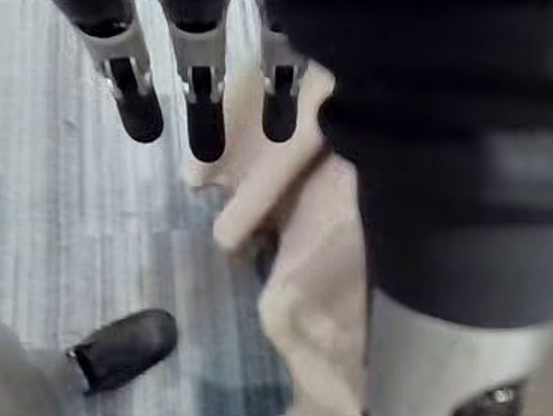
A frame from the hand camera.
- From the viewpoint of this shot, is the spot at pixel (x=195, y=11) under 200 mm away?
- Yes
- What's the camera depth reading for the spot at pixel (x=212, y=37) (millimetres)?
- The spot at pixel (x=212, y=37) sits about 137 mm away.
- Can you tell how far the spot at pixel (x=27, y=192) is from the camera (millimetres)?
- That's 566 mm.
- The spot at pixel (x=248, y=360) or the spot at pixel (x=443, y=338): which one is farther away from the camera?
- It would be the spot at pixel (x=248, y=360).
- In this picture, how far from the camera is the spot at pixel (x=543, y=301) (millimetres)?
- The camera is 71 mm from the spot at pixel (x=543, y=301).
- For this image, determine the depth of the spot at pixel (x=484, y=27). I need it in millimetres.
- Around 52 mm.
